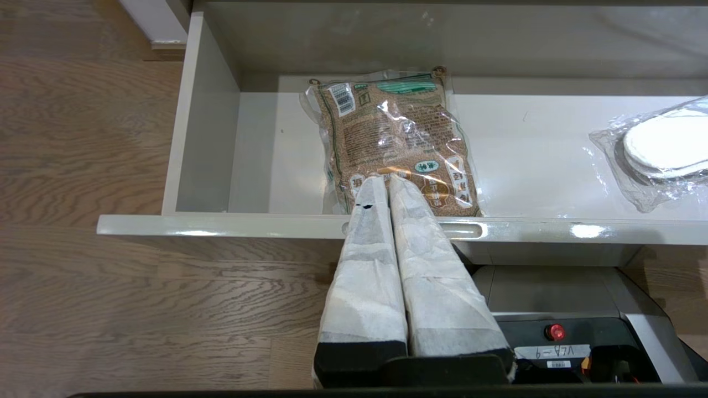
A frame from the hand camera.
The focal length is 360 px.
[request] Depth check: is the surface at (111, 277) in front of the surface at (668, 357) from the camera's point of view?
[reply] No
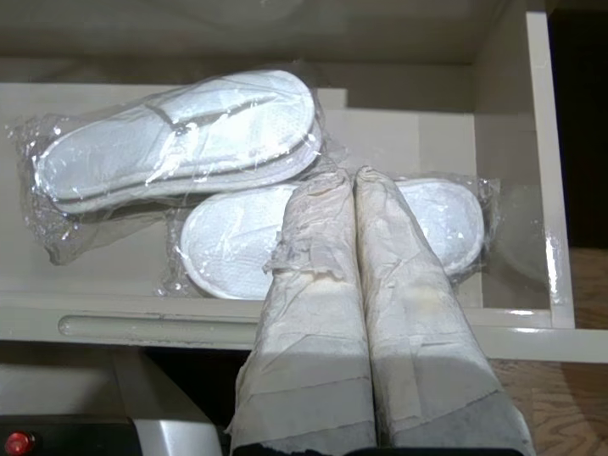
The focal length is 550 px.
[request] Depth check: is the surface at (142, 322) in front of the surface at (230, 237) from the camera's point of view?
[reply] Yes
